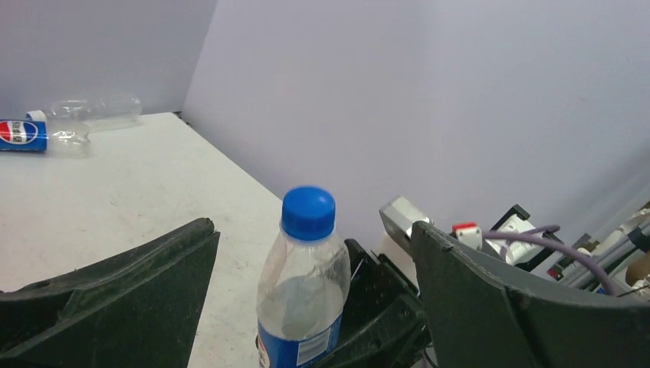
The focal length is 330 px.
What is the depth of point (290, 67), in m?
0.804
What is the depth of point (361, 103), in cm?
76.2
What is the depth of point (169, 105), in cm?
91.5
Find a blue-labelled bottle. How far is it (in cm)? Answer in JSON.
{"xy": [57, 137], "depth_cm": 61.2}
